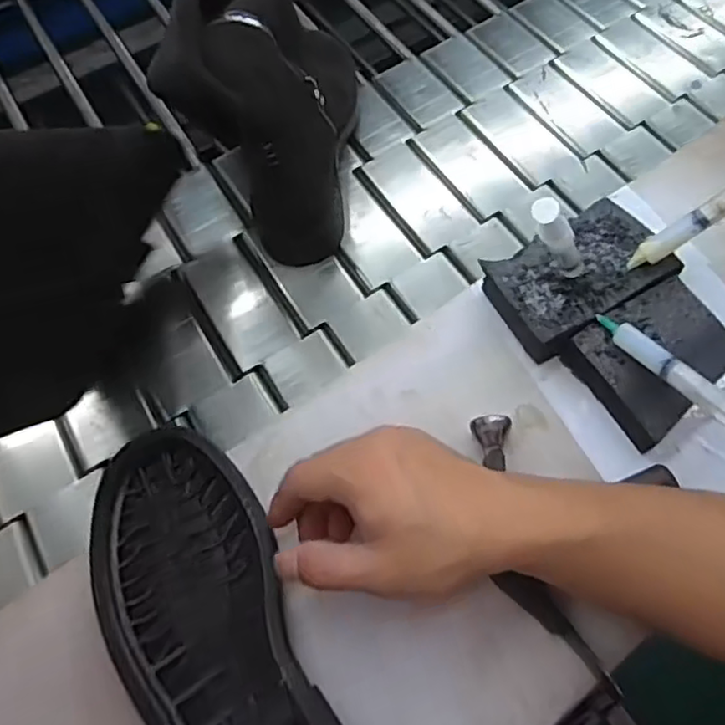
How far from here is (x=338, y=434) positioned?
47.3cm

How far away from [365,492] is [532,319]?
0.578ft

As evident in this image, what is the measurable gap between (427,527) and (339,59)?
0.469 m

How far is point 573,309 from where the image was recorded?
0.447 m

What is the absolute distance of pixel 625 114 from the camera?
61.5 centimetres

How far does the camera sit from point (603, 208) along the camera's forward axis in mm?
473

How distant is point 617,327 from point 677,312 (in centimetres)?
4.9

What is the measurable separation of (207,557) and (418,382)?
17.2 centimetres

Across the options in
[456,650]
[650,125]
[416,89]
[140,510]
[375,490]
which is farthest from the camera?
[416,89]

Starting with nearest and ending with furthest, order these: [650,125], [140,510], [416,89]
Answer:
1. [140,510]
2. [650,125]
3. [416,89]

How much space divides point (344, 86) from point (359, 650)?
485 mm

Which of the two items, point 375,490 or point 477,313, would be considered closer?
point 375,490

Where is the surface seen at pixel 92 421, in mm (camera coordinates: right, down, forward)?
(-207, 39, 566)

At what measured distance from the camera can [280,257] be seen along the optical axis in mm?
584

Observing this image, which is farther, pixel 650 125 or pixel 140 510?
pixel 650 125

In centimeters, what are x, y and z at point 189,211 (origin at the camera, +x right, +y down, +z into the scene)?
(-16.0, -14.9, 63.6)

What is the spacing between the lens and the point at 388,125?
645mm

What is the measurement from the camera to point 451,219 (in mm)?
591

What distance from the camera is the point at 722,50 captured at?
2.066 ft

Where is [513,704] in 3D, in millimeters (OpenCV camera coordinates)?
(92, 193, 401)

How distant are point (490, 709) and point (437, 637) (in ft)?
0.156

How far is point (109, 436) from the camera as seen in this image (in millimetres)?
566

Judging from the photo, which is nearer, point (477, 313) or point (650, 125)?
point (477, 313)
